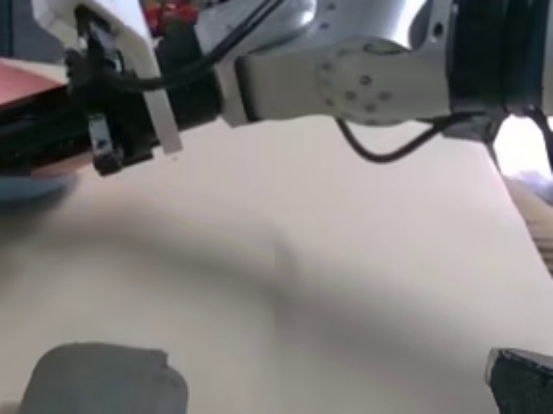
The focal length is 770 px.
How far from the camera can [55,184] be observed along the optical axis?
1.431ft

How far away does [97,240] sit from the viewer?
1.415 feet

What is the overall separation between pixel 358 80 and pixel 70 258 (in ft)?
0.57

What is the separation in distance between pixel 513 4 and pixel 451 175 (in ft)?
0.95

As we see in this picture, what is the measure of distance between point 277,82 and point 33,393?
20.2 centimetres

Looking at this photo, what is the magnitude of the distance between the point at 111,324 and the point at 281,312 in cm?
8.9

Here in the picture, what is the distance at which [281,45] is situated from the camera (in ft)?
1.26

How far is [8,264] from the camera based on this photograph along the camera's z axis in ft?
1.28

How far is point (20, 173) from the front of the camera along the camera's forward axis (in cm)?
40.8

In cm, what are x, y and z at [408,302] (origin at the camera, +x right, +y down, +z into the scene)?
(7.1, 5.3, 43.1)

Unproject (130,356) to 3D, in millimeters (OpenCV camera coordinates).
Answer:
(-54, 56, 280)

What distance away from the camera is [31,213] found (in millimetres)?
447

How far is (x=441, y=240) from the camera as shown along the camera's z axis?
51.6cm

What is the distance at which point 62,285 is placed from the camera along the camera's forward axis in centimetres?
38.0

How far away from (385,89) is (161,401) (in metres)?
0.19

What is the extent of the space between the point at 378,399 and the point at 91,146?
182mm

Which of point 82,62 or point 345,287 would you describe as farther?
point 345,287

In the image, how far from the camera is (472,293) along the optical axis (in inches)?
17.92

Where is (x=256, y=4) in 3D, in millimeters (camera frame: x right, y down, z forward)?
(-11, -98, 393)
